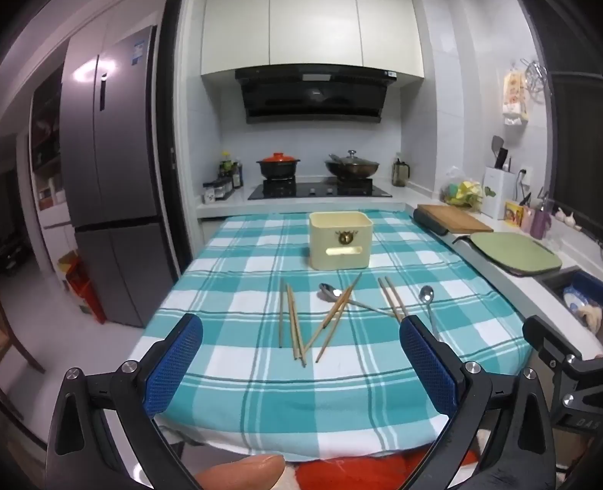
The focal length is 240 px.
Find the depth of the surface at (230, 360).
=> about 0.35 metres
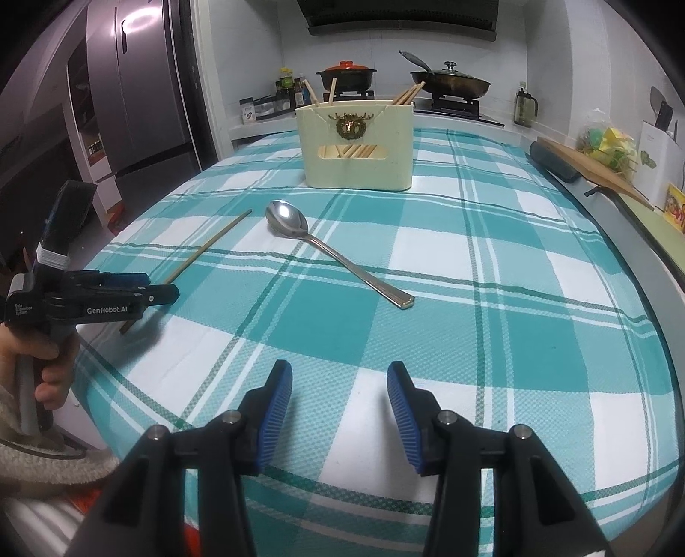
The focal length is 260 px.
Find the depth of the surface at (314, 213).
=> about 0.31 metres
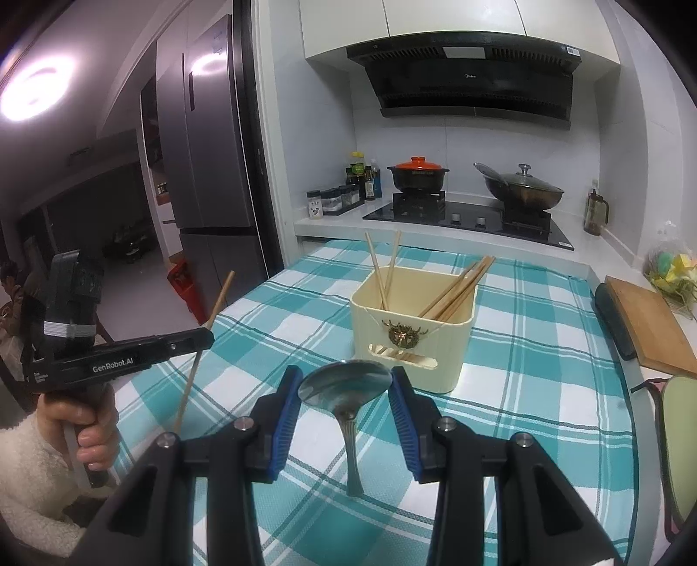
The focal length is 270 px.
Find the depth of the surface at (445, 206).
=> about 1.02 metres
